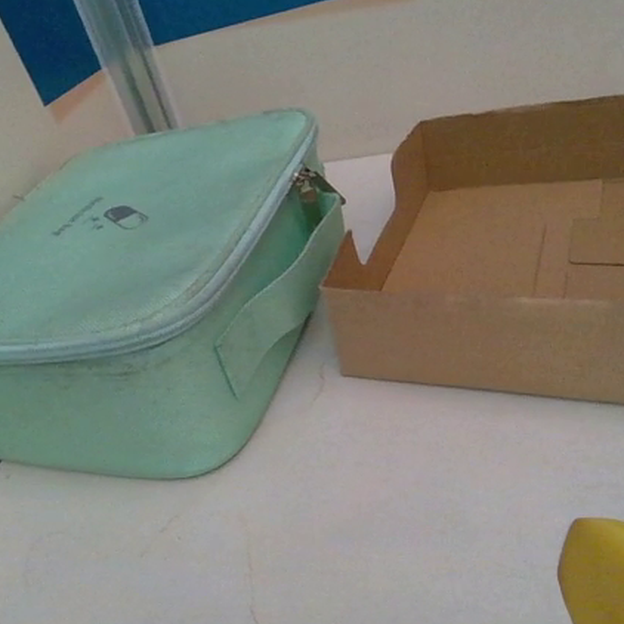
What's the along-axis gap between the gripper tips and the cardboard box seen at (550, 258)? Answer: 25.6 centimeters
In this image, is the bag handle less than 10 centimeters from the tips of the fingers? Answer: no
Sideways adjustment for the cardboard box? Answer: 16.7 centimeters right
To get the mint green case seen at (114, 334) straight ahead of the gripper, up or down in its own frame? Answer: down
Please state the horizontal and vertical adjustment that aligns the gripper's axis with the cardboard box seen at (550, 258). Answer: 16.7 centimeters right and 3.4 centimeters down
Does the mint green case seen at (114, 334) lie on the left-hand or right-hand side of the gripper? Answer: left
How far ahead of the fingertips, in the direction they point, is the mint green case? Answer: 14.9 centimeters
